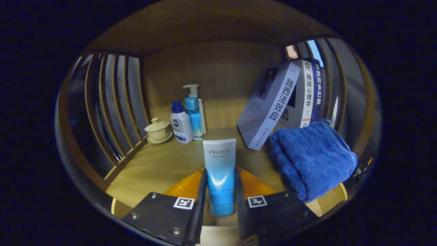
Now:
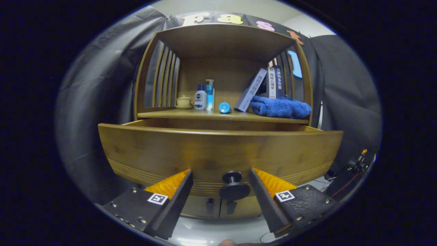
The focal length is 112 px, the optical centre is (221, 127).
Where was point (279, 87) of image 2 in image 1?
[318, 101]
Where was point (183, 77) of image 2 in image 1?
[149, 84]
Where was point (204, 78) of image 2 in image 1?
[182, 82]
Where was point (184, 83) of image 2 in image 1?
[152, 92]
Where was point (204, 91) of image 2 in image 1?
[184, 113]
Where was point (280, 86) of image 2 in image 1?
[319, 100]
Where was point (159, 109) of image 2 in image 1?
[127, 161]
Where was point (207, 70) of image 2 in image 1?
[184, 65]
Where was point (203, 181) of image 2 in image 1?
out of view
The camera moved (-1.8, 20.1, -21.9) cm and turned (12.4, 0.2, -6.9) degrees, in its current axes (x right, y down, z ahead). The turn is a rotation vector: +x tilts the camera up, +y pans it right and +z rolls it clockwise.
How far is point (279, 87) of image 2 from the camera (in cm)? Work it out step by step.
Match in image 1: (318, 101)
Lens distortion: too large to triangulate
Depth: about 41.4 cm
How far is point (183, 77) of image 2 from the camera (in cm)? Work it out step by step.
Match in image 1: (149, 84)
Lens distortion: too large to triangulate
Depth: about 56.0 cm
